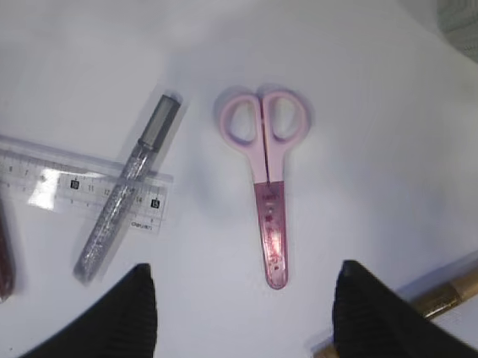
<question>As the camera sees it, on which side, left or right, is the pink scissors at (266, 173) free to be touched without a sideways swipe also catching the silver glue pen at (125, 190)?</question>
<answer>right</answer>
<question>In image pixel coordinates, with x growing rightward, does the pink scissors at (266, 173) have a smaller x value than the silver glue pen at (125, 190)?</question>
<answer>no</answer>
